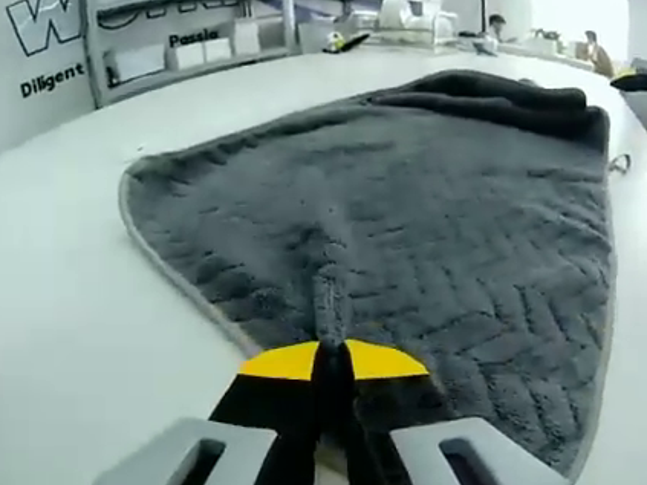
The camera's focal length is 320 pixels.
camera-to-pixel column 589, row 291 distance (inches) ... 5.0
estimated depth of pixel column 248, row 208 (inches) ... 8.3
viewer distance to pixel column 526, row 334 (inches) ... 4.7
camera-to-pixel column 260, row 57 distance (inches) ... 87.8
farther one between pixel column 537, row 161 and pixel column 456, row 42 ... pixel column 456, row 42
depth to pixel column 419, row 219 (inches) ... 7.7
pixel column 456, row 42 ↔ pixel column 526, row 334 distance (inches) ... 57.4
